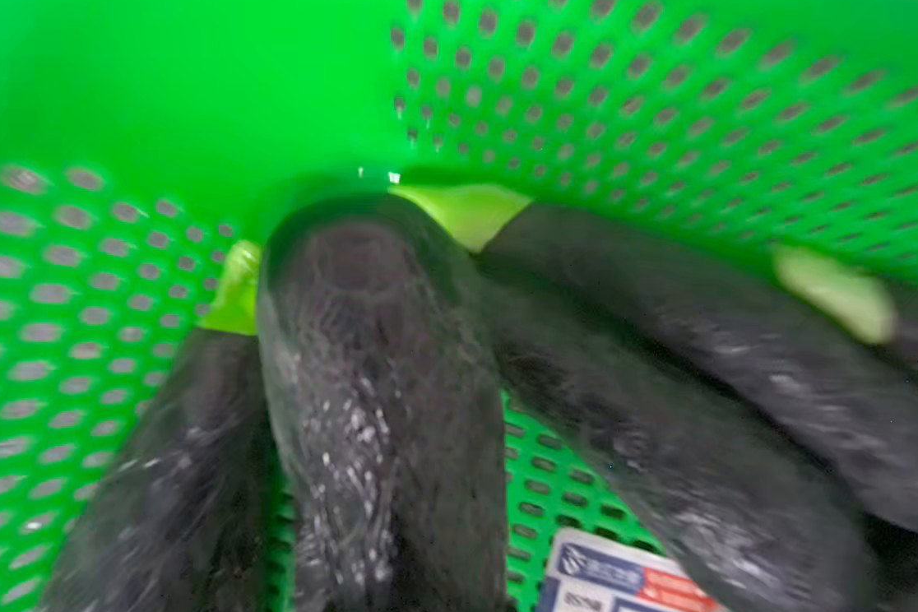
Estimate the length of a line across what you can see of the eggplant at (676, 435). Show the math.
Actual size ~ 3.3 cm
Edge pixels: (620, 496), (718, 391)
Size in the image = sqrt((718 - 620)**2 + (496 - 391)**2) = 144 px
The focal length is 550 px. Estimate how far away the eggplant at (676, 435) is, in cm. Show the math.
Depth = focal length * actual size / size in the image = 550 * 3.3 / 144 = 12.6 cm
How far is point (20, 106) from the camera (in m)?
0.089
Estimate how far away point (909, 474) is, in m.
0.132
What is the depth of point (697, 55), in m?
0.097
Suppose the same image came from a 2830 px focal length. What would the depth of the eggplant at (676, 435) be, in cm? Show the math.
Depth = focal length * actual size / size in the image = 2830 * 3.3 / 144 = 64.9 cm
